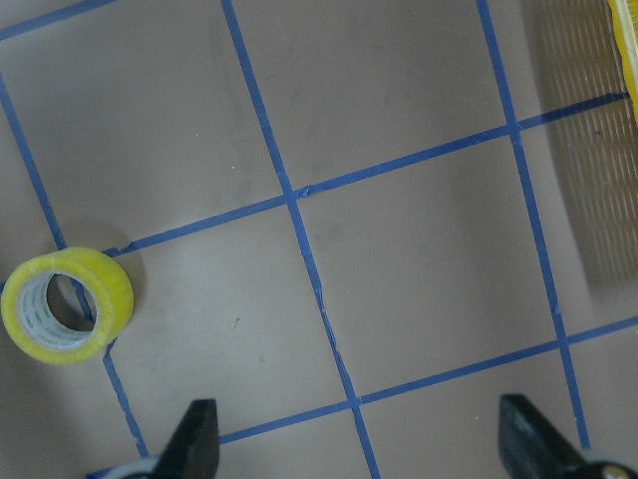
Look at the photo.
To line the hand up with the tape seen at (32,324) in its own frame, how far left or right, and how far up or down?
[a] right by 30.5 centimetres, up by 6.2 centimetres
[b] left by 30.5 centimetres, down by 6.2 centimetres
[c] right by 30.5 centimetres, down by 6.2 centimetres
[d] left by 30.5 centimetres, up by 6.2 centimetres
b
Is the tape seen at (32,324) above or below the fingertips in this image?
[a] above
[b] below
a
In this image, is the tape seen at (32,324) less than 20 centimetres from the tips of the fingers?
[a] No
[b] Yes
a
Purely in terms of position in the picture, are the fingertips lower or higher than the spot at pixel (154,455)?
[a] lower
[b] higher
b
